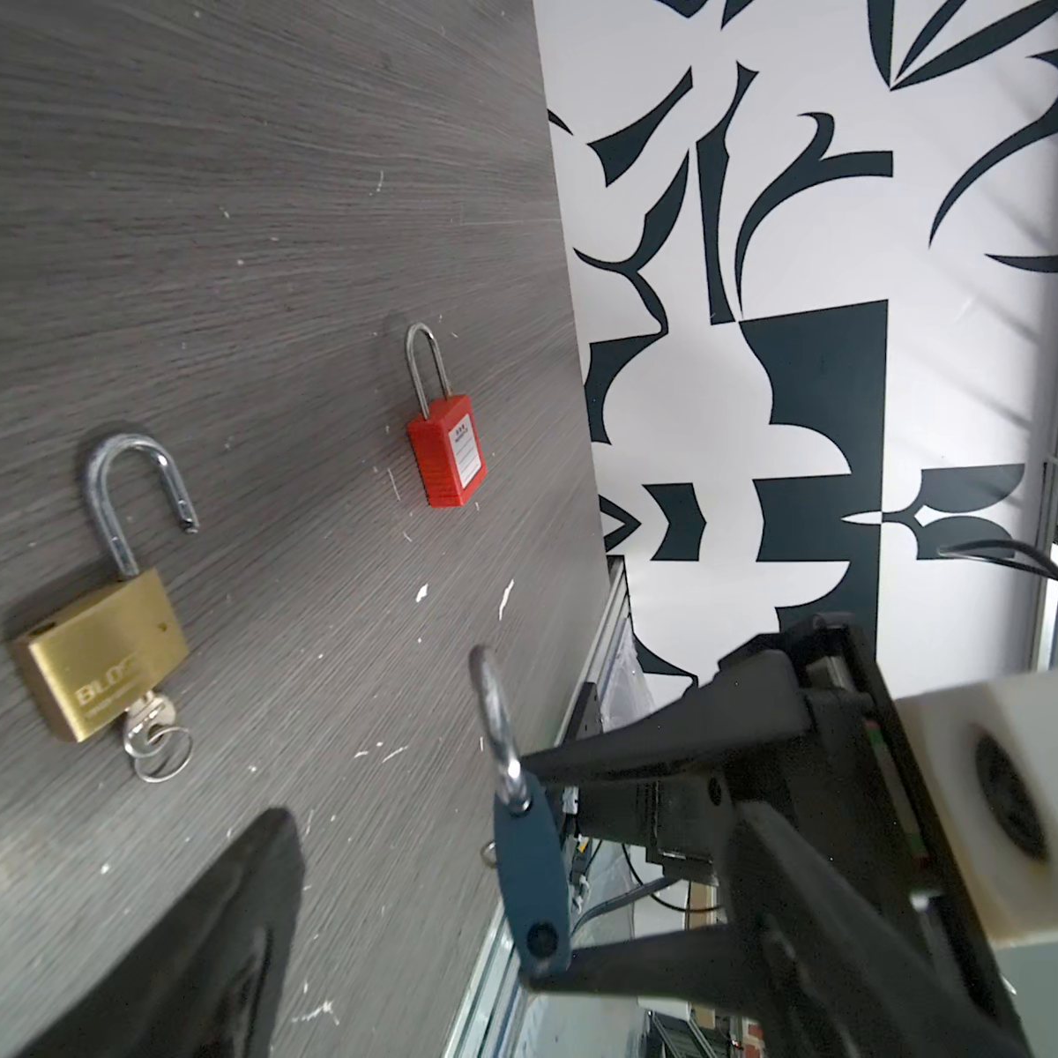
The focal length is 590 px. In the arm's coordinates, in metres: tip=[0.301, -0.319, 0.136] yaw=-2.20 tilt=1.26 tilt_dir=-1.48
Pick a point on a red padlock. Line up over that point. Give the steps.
Red padlock: at (444, 431)
Where the gripper would land: (26, 785)
Gap right in the image ≈ 0.155 m
Gap up in the image ≈ 0.127 m
Image right, in the arm's axes = (cos(yaw), sin(yaw)) = (cos(-2.20), sin(-2.20)) = (-0.589, -0.808)
Image up, in the arm's axes = (-sin(yaw), cos(yaw)) = (0.808, -0.589)
Move = gap right × image right + gap up × image up = 0.155 × (-0.589, -0.808) + 0.127 × (0.808, -0.589) = (0.011, -0.200) m
New position = tip + move = (0.301, -0.319) + (0.011, -0.200) = (0.312, -0.519) m
Length of the move = √(0.011² + (-0.200)²) = 0.200 m
Lined up already (within 0.02 m)? 0.200 ≥ 0.02, so no
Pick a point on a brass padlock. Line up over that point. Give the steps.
Brass padlock: at (97, 655)
Where the gripper would land: (26, 785)
Gap right in the image ≈ 0.005 m
Gap up in the image ≈ 0.027 m
Image right, in the arm's axes = (cos(yaw), sin(yaw)) = (cos(-2.20), sin(-2.20)) = (-0.589, -0.808)
Image up, in the arm's axes = (-sin(yaw), cos(yaw)) = (0.808, -0.589)
Move = gap right × image right + gap up × image up = 0.005 × (-0.589, -0.808) + 0.027 × (0.808, -0.589) = (0.019, -0.020) m
New position = tip + move = (0.301, -0.319) + (0.019, -0.020) = (0.320, -0.339) m
Length of the move = √(0.019² + (-0.020)²) = 0.028 m
Lined up already (within 0.02 m)? 0.028 ≥ 0.02, so no
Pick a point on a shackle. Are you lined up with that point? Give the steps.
Shackle: at (121, 443)
Where the gripper would land: (26, 785)
Gap right in the image ≈ 0.005 m
Gap up in the image ≈ 0.079 m
Image right, in the arm's axes = (cos(yaw), sin(yaw)) = (cos(-2.20), sin(-2.20)) = (-0.589, -0.808)
Image up, in the arm's axes = (-sin(yaw), cos(yaw)) = (0.808, -0.589)
Move = gap right × image right + gap up × image up = 0.005 × (-0.589, -0.808) + 0.079 × (0.808, -0.589) = (0.061, -0.051) m
New position = tip + move = (0.301, -0.319) + (0.061, -0.051) = (0.362, -0.370) m
Length of the move = √(0.061² + (-0.051)²) = 0.080 m
Lined up (within 0.02 m)? 0.080 ≥ 0.02, so no
